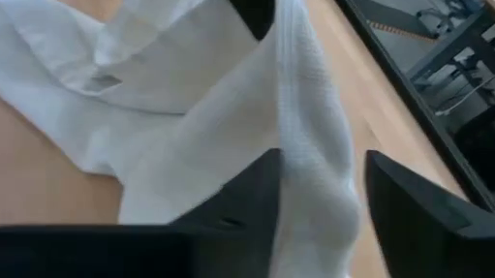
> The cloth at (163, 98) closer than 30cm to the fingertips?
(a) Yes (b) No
a
